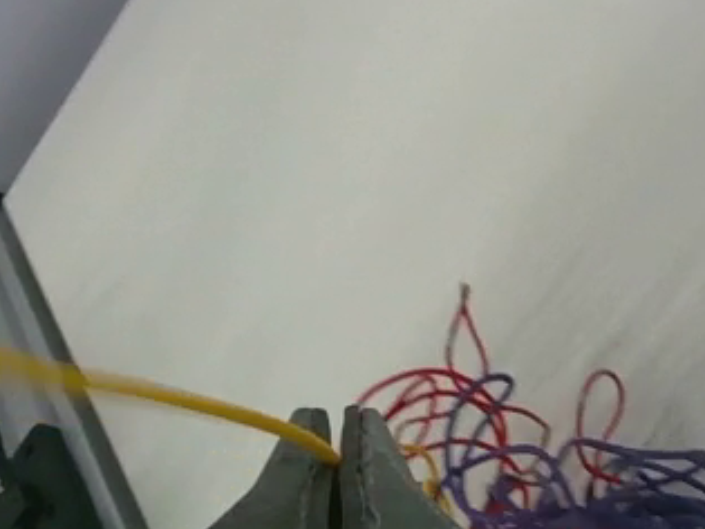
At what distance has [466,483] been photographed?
0.292m

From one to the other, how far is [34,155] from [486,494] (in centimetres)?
39.0

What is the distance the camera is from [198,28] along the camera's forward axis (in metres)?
0.489

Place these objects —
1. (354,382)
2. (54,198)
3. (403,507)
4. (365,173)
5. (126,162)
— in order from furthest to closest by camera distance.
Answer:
(54,198) → (126,162) → (365,173) → (354,382) → (403,507)

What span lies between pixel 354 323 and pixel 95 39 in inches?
13.21

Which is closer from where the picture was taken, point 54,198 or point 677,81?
point 677,81

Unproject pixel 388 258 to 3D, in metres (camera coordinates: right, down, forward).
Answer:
(0.013, -0.002, 0.346)

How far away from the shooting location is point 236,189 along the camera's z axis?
0.423 m

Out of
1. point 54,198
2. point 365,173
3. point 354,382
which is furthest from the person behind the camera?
point 54,198

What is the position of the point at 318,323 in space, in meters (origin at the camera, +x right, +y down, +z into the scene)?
(-0.012, 0.022, 0.359)

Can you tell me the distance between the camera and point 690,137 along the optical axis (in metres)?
0.281

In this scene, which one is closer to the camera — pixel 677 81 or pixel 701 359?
pixel 701 359

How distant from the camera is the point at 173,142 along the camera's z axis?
0.470 metres

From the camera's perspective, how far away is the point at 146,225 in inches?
18.22

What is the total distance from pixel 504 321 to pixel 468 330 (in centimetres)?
1.4

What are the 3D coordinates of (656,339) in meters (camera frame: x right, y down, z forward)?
(0.084, 0.021, 0.266)

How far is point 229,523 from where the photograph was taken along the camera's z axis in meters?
0.097

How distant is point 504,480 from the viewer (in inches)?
10.71

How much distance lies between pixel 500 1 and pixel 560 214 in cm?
9.3

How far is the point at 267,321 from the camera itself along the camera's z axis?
14.93 inches

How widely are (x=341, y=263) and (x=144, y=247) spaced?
133mm

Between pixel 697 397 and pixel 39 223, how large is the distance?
0.392 meters
